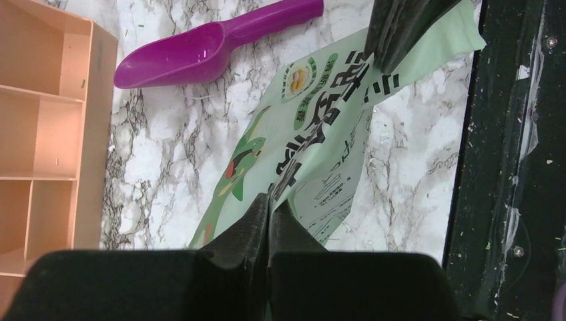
* **pixel 471,138 camera distance:** 33.1 cm.
* **distance between pixel 467,184 and pixel 544,192:** 8.7 cm.
* **closer one (pixel 418,58, pixel 45,213):** Pixel 418,58.
* **pixel 467,184 distance from viewpoint:** 33.1 cm.
